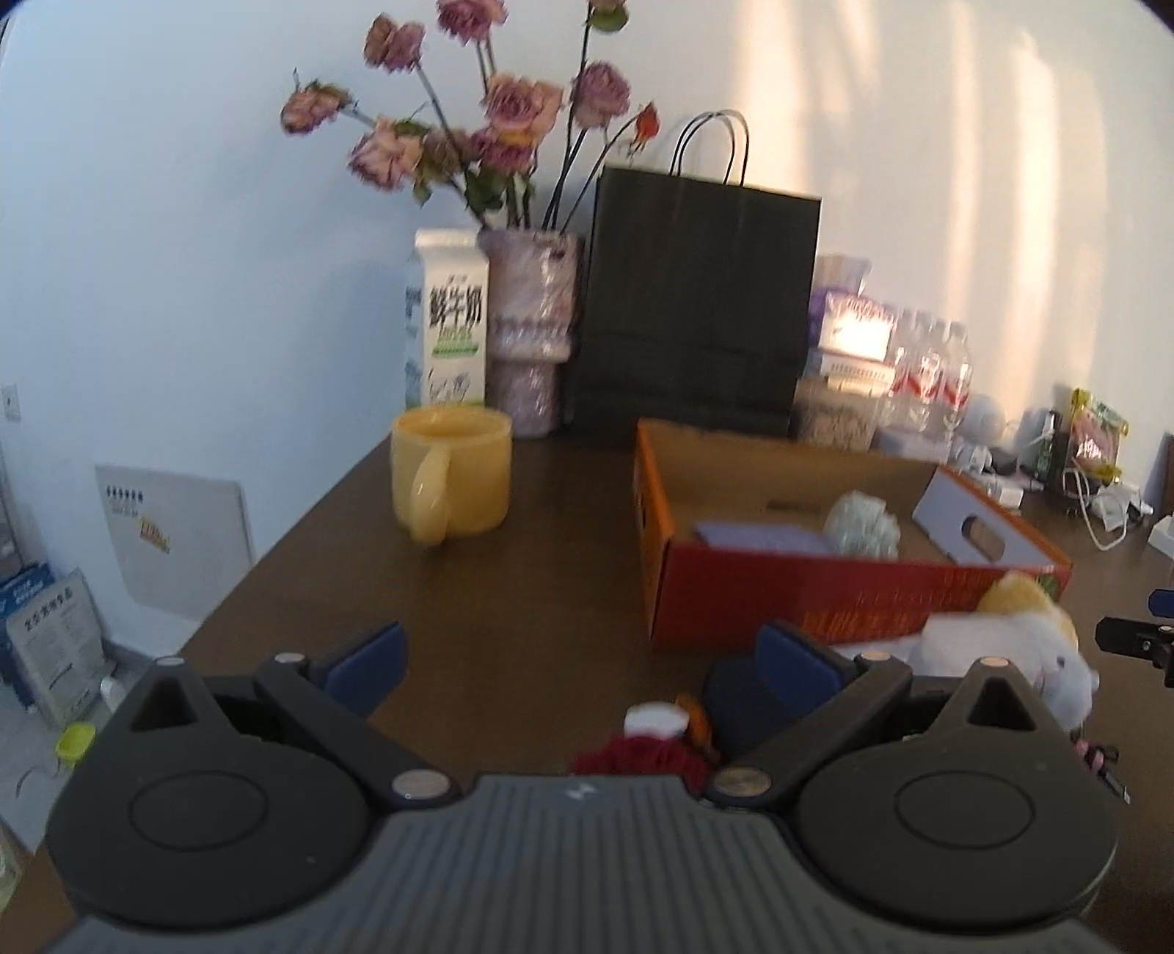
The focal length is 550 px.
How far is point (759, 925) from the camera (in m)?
0.037
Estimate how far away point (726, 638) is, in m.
0.309
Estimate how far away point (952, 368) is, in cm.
66.7
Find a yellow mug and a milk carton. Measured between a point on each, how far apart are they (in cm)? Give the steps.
Yellow mug: pixel (448, 478), depth ≈ 38.9 cm
Milk carton: pixel (448, 331), depth ≈ 54.7 cm
Gap in the image plane ≈ 16.4 cm
Depth gap = 54.7 − 38.9 = 15.8 cm
Distance = √(gap in the image plane² + depth gap²) = √(16.4² + 15.8²) = 22.8 cm
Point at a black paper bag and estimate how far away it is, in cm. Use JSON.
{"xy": [698, 301], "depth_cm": 58.4}
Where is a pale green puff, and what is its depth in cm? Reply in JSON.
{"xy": [863, 522], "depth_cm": 38.8}
